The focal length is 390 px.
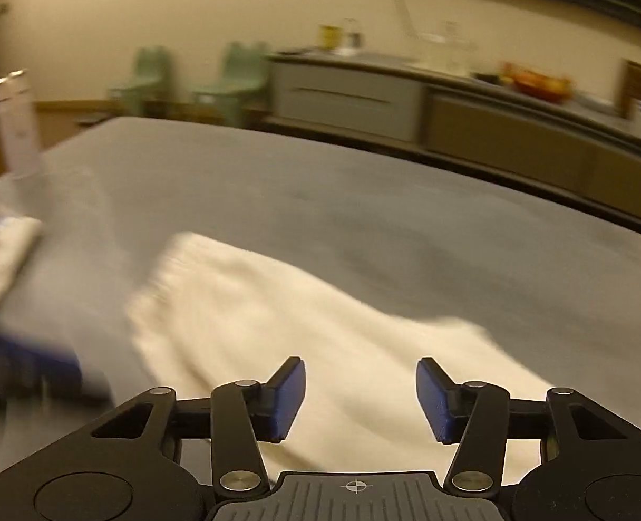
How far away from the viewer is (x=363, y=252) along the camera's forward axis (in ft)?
1.059

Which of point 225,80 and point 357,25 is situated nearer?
point 357,25

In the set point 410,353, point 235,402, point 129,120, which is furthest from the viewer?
point 129,120

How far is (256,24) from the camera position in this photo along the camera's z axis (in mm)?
1710

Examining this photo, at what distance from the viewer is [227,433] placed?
0.238 feet

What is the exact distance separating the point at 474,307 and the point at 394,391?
10.7cm

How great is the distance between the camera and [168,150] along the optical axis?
1.701ft

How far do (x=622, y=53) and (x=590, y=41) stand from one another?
0.141 m

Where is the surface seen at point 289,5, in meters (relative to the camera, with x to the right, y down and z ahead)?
(-0.177, -1.211, 1.583)

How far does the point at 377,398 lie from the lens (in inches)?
7.85

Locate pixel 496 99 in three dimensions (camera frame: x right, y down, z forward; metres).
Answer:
(0.553, -0.529, 1.101)

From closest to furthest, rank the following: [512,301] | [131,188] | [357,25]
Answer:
[512,301]
[131,188]
[357,25]

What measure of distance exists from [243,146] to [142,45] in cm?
227.8

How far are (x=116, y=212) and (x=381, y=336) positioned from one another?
31.2 cm

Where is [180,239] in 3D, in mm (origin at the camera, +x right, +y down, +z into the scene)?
(-125, -20, 336)

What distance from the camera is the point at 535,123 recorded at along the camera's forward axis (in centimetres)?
105.8

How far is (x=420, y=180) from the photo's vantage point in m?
0.442

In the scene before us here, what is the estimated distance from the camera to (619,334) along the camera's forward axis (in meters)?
0.243

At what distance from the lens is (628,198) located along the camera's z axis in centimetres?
98.7

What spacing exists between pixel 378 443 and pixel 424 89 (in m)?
1.273

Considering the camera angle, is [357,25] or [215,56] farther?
[215,56]

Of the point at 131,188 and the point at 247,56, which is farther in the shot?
the point at 247,56

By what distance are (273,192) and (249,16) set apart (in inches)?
69.86
